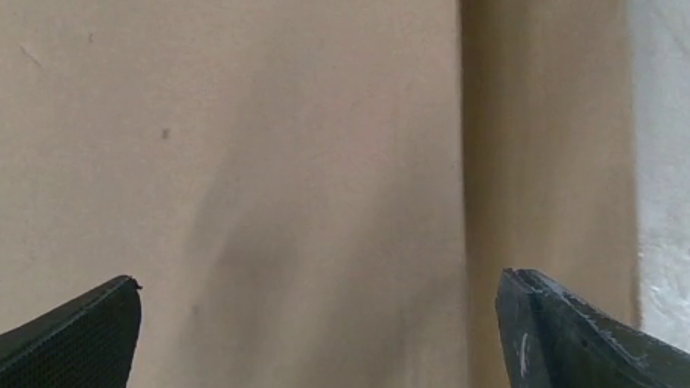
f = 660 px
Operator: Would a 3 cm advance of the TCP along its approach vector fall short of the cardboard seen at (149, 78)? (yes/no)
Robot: yes
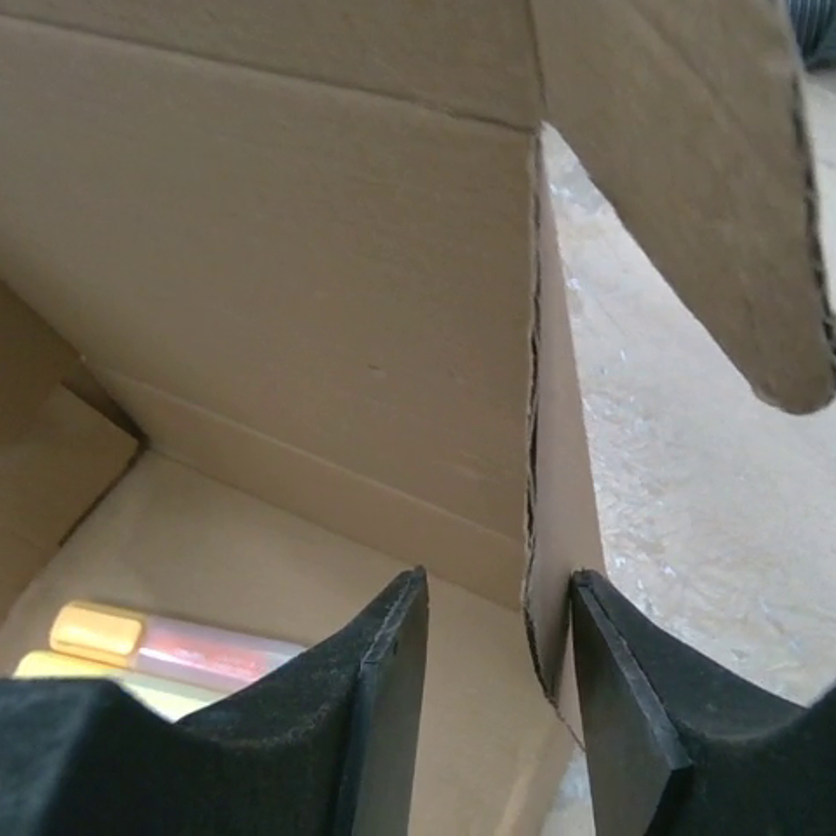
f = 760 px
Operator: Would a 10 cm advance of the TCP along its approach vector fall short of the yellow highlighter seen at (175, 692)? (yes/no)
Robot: no
